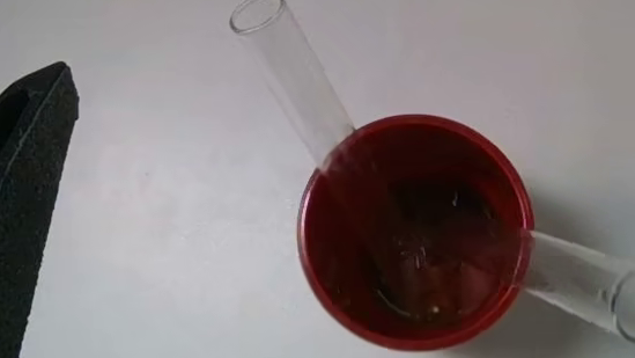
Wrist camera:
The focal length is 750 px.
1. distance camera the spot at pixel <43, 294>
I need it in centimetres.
39.7 centimetres.
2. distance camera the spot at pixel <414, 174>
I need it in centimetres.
33.5 centimetres.
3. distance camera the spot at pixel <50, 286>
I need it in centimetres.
39.7 centimetres.
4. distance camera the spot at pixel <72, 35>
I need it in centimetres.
42.6 centimetres.
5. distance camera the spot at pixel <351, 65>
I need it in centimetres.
38.2 centimetres.
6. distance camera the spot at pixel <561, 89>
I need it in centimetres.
35.4 centimetres.
